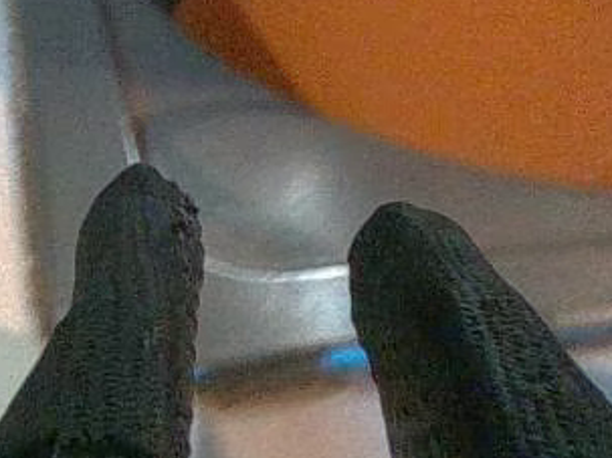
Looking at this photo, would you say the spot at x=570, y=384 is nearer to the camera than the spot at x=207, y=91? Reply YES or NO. YES.
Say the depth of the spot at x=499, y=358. Depth: 7.2 cm.
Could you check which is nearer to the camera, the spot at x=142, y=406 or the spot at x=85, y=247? The spot at x=142, y=406, by the look of it.
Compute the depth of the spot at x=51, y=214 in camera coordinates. It's roughly 14.7 cm from the lens.
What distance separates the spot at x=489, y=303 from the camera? Depth: 7.9 cm.
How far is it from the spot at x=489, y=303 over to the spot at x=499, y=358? It's about 0.8 cm.
